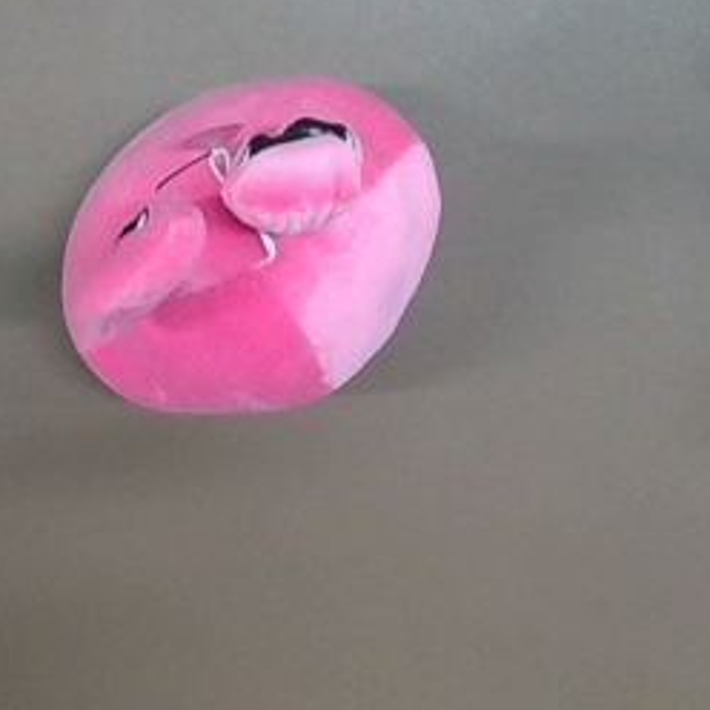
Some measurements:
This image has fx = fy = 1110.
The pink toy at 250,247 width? 6.6in
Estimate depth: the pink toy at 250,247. 17.3in
